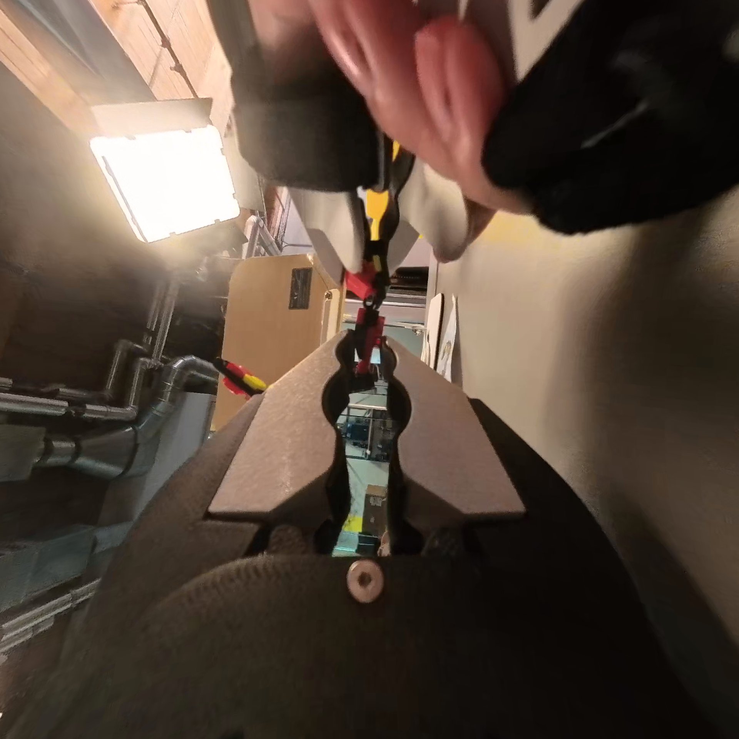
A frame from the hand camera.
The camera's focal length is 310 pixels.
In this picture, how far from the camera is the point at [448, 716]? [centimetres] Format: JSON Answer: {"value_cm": 3.8}
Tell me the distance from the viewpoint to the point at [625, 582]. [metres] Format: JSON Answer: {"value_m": 0.054}
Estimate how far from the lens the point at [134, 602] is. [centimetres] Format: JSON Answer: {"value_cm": 5.1}
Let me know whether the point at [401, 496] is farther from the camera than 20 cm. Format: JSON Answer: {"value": false}
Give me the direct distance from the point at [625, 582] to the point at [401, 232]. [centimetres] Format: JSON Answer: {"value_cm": 13.8}
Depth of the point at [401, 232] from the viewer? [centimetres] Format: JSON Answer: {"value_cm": 14.3}
